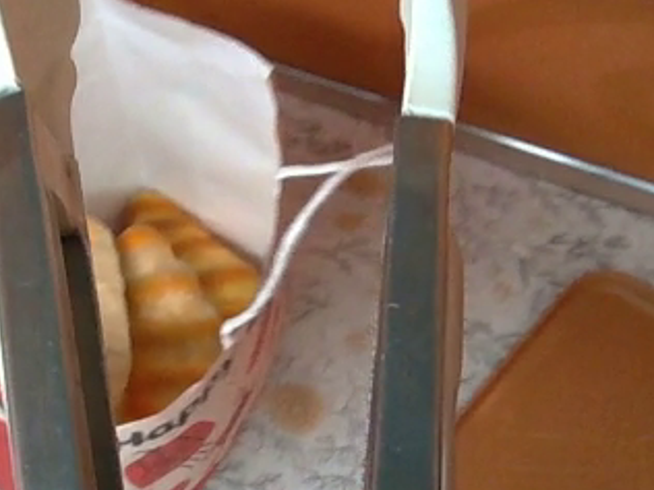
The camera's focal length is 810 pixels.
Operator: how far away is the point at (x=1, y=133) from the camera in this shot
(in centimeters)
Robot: Approx. 8.9 centimeters
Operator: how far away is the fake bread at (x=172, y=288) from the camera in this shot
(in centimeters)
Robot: Approx. 41.7 centimeters
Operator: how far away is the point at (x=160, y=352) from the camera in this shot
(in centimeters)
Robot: Approx. 40.5 centimeters
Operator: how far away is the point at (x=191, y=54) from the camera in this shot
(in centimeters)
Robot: Approx. 39.4 centimeters
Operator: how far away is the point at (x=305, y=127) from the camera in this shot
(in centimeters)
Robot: Approx. 70.1 centimeters
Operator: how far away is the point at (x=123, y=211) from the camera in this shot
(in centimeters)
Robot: Approx. 51.9 centimeters
